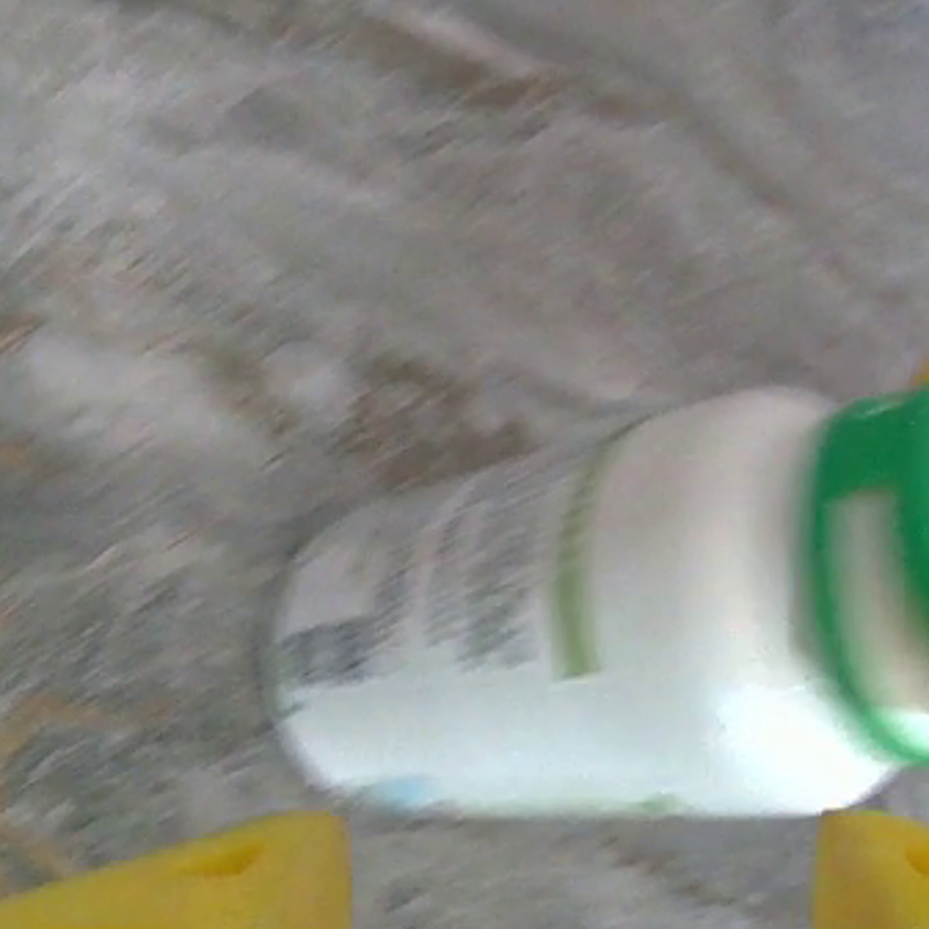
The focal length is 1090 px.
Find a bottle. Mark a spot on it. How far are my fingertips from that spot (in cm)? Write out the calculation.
Where the fingertips would meet: pixel (580, 871), depth ≈ 9.3 cm
Bottle: pixel (751, 602), depth ≈ 11.0 cm
Ahead = object depth − fingertip depth = 11.0 − 9.3 = 1.7 cm
Right of the fingertips ≈ 1.8 cm
Down from the fingertips ≈ -2.1 cm
Straight-line distance = √(ahead² + right² + down²) = √(1.7² + 1.8² + (-2.1)²) = 3.2 cm
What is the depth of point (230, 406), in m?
0.171
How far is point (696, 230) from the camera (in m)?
0.285
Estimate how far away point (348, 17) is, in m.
0.209
